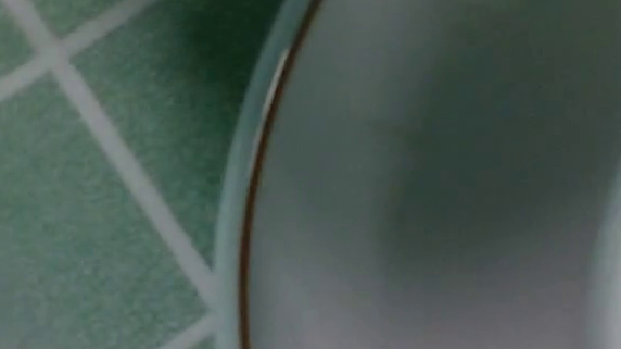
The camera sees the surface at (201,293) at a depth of 153 mm.
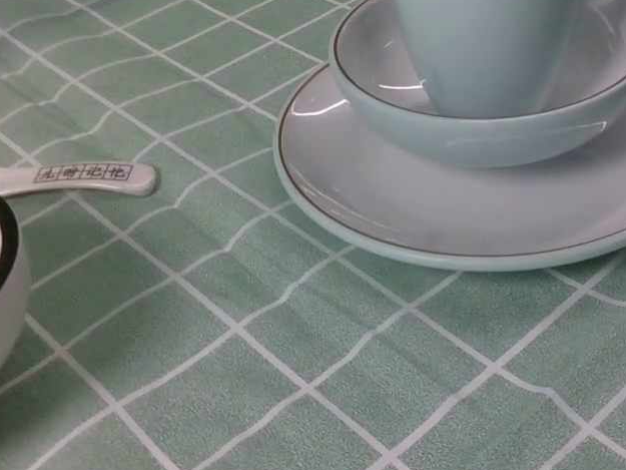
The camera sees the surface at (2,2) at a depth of 551 mm.
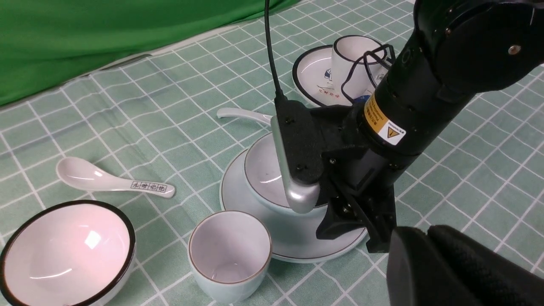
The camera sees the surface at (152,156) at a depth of 495 mm.
